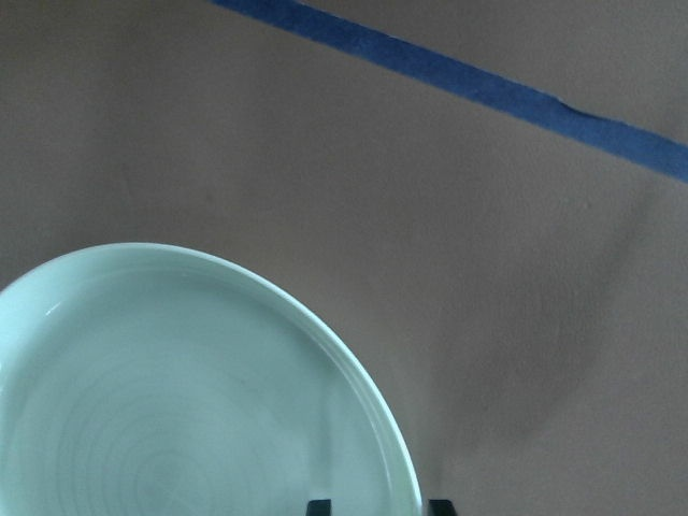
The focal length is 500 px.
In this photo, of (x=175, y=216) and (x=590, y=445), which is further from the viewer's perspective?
(x=175, y=216)

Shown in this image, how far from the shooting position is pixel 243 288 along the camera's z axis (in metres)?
0.172

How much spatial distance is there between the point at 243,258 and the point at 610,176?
0.121m

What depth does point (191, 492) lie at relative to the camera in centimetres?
18.2

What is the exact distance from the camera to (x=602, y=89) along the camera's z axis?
15.0cm

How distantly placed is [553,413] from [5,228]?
0.692 ft

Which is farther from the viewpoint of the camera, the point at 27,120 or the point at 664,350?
the point at 27,120

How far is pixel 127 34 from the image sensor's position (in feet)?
0.591

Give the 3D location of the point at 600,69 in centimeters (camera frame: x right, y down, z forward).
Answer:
(7.7, -5.7, 14.9)

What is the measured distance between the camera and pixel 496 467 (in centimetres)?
16.2

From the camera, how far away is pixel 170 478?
0.183 metres

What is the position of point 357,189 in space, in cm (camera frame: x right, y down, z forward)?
(0.4, -2.4, 16.7)

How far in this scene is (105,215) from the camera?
0.610 ft

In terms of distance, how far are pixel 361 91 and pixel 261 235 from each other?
0.194ft

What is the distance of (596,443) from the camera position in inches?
6.11

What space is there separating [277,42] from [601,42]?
10.2 centimetres

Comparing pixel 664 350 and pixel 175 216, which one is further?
pixel 175 216

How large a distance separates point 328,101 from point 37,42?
117 millimetres

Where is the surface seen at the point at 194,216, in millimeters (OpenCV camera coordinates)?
(-54, -16, 179)

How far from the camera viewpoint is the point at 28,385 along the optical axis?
0.190 m

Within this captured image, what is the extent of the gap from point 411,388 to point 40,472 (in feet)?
0.488
